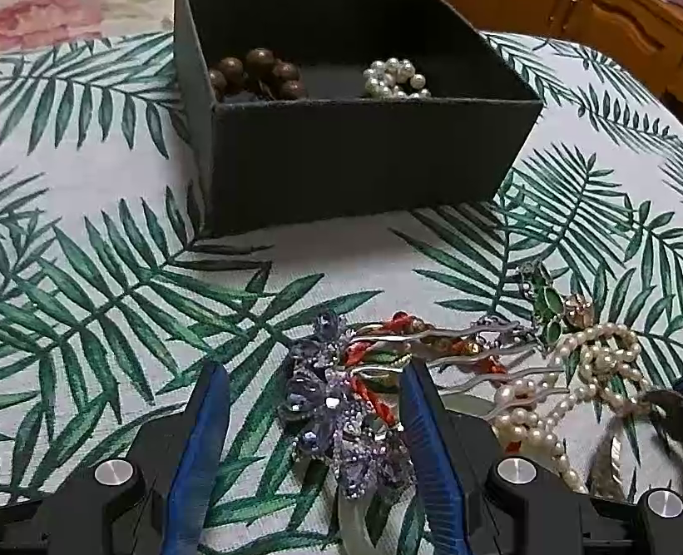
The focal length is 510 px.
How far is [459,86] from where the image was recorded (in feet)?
0.745

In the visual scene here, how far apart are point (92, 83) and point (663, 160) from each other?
360mm

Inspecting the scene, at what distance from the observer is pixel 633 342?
0.630 feet

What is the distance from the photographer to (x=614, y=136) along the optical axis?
30.0cm

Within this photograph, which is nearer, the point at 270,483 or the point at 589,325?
the point at 270,483

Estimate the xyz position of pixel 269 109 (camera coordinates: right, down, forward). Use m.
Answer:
(-0.021, -0.049, 0.142)

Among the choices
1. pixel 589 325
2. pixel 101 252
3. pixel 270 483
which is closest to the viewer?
pixel 270 483

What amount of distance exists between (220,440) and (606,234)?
8.27 inches

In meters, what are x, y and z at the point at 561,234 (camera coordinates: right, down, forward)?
(0.104, -0.019, 0.224)

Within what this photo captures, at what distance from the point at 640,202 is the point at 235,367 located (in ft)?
0.792

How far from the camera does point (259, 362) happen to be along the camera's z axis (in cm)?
15.7

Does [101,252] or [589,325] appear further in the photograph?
[589,325]

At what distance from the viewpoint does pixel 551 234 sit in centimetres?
22.3

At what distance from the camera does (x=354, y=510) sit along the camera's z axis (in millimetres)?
129

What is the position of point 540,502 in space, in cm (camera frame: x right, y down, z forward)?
(3.1, 3.5, 7.1)

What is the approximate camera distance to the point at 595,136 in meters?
0.292

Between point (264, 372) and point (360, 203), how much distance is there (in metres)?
0.076

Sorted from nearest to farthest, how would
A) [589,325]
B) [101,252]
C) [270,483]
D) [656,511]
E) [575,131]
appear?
[656,511] → [270,483] → [101,252] → [589,325] → [575,131]

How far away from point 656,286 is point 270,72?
0.217 m

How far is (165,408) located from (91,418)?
23mm

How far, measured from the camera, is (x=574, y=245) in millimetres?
221

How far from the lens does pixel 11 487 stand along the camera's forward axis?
0.370 feet

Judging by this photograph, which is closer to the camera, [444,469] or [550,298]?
[444,469]
